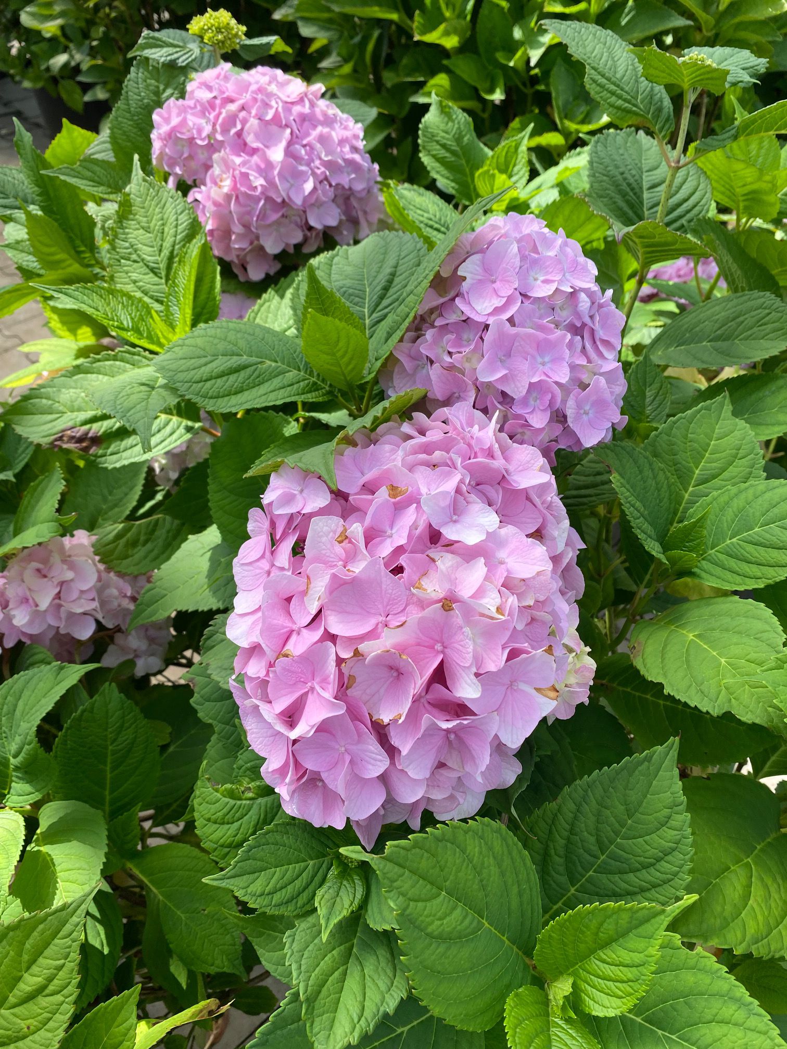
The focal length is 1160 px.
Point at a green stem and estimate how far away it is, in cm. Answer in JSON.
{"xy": [676, 158], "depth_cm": 74.0}
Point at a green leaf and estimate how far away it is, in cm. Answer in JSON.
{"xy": [464, 916], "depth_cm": 49.6}
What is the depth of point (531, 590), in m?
0.523
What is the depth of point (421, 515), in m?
0.529
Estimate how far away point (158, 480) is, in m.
0.855
